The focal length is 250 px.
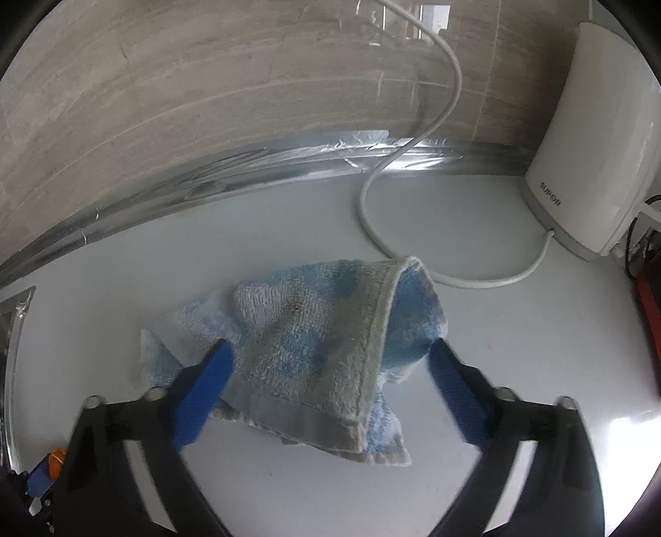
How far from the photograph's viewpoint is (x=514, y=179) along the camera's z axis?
9.76 inches

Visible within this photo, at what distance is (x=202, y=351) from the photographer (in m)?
0.124

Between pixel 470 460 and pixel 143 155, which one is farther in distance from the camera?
pixel 143 155

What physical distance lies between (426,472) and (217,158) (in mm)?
280

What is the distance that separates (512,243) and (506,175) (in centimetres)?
13.5

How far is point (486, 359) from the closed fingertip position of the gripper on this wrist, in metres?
0.098

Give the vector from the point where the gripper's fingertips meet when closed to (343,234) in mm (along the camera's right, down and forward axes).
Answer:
(9, -65, 60)

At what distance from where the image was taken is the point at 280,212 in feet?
0.666

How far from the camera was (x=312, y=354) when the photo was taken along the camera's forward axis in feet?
0.342

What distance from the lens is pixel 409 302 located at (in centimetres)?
11.4

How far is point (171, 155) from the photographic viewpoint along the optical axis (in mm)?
184

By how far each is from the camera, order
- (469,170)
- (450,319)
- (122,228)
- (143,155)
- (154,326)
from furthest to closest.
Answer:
(469,170) > (122,228) > (143,155) > (450,319) > (154,326)

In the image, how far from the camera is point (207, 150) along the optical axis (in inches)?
7.59

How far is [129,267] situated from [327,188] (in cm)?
19.5

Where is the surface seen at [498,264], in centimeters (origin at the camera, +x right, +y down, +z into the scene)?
(13.4, -0.5, 17.0)

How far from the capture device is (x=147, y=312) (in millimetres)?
150

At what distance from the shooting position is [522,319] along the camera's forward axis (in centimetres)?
14.3

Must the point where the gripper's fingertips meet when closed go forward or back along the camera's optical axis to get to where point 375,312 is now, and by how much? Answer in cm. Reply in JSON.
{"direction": "back", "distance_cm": 3.2}

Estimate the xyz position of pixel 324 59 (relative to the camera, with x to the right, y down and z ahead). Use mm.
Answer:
(-4, -168, 150)

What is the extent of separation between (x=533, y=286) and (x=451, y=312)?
90mm

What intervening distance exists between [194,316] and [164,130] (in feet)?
0.539

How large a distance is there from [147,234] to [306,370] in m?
0.206

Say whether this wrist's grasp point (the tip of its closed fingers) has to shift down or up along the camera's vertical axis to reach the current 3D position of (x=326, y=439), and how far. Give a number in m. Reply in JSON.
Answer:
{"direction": "down", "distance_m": 0.031}

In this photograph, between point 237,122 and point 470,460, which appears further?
point 237,122

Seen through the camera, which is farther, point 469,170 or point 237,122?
point 469,170

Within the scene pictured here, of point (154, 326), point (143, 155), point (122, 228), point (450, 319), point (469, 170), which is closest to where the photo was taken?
point (154, 326)

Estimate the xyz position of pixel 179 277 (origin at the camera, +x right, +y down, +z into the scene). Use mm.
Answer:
(-112, 4, 168)
